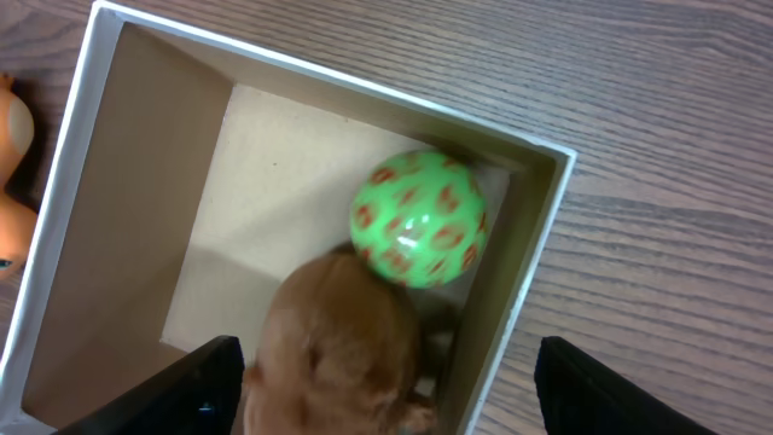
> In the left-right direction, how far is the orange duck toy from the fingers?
For the orange duck toy: 0.231 metres left.
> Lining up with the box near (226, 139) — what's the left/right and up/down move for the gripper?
The offset is 0.101 metres left and 0.012 metres up.
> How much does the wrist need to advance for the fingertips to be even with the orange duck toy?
About 0.174 metres along the axis.
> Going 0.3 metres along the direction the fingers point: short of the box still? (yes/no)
no
